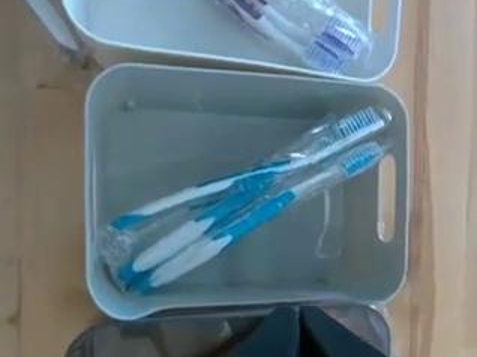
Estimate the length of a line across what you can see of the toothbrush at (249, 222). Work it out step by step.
Actual size ≈ 18.3 cm
Edge pixels: (134, 288), (383, 146)
Size in the image = √((383 − 134)² + (288 − 146)²) = 287 px
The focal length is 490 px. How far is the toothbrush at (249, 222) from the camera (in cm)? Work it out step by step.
Depth = focal length × actual size / size in the image = 490 × 18.3 / 287 = 31.2 cm
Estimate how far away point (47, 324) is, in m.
0.33
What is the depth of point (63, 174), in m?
0.33
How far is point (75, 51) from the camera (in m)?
0.32
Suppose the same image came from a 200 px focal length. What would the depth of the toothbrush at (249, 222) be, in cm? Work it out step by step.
Depth = focal length × actual size / size in the image = 200 × 18.3 / 287 = 12.8 cm
